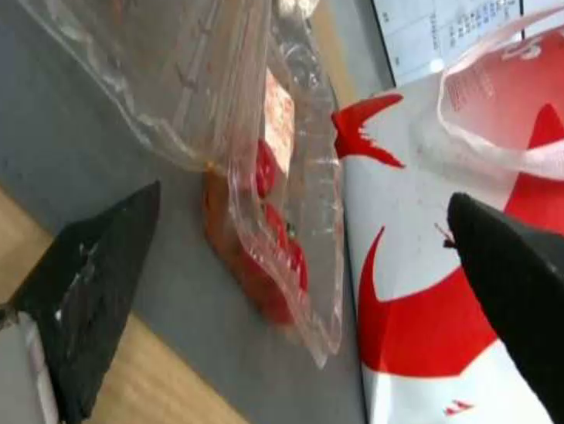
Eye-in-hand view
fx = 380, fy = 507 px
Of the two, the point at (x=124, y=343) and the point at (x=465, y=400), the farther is the point at (x=465, y=400).
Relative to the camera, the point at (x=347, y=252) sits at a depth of 36 cm.
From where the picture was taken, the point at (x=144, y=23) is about 14 cm away.
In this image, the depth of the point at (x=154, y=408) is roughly 11 cm.
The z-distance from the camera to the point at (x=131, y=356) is 11 cm.
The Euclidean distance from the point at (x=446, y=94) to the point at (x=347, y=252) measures 14 cm.
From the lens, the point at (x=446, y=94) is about 35 cm away.
